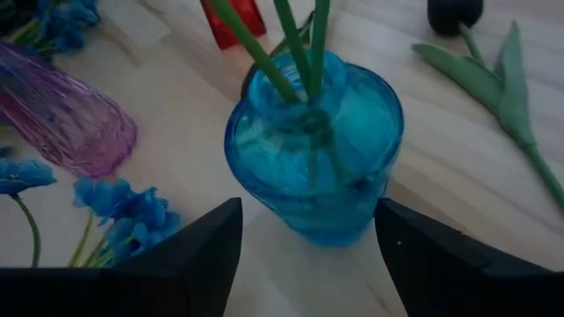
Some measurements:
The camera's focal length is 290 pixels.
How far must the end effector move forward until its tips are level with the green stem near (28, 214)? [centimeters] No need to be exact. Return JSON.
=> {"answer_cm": 10}
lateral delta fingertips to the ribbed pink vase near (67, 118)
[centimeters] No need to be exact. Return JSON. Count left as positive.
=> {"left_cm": 17}
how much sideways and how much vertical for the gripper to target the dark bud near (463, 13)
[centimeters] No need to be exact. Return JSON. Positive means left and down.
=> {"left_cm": -12, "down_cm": -8}
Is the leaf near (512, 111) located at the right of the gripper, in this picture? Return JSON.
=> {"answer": true}
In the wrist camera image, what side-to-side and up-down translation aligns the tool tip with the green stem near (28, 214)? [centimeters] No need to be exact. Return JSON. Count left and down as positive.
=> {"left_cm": 22, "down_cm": 7}
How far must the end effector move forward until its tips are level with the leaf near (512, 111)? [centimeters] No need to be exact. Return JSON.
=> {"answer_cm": 7}
